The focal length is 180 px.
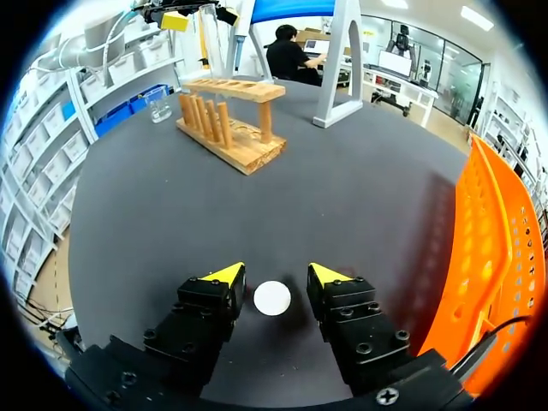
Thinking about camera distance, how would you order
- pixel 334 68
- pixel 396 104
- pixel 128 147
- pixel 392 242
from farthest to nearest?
pixel 396 104 > pixel 128 147 > pixel 334 68 > pixel 392 242

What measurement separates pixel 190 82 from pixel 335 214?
32.7cm

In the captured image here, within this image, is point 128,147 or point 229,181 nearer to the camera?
point 229,181

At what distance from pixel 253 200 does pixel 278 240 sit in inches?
1.96

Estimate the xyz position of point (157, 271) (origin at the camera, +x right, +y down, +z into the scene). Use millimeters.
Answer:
(-109, 65, 128)

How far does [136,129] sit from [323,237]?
0.529 meters

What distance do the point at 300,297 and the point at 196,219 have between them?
0.120 metres

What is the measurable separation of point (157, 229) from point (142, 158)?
7.08 inches

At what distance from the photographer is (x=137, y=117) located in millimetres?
443

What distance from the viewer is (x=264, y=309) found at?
0.295 feet

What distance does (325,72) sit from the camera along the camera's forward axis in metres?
0.218

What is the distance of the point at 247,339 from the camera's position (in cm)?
9.7

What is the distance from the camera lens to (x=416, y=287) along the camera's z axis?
0.350 ft

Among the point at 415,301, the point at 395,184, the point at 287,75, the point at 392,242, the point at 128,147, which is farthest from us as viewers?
the point at 287,75

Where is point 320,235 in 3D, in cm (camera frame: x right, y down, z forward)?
(3.6, 3.0, 14.9)

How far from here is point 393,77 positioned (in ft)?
3.545

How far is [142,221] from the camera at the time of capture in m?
0.164

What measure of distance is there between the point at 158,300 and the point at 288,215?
0.142 m

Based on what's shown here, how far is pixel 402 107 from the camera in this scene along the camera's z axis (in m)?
2.110

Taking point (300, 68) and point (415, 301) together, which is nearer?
point (415, 301)

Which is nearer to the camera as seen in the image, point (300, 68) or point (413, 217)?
point (413, 217)

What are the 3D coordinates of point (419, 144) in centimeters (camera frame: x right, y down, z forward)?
(26.4, -10.3, 24.7)

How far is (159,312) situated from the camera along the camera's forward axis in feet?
0.341
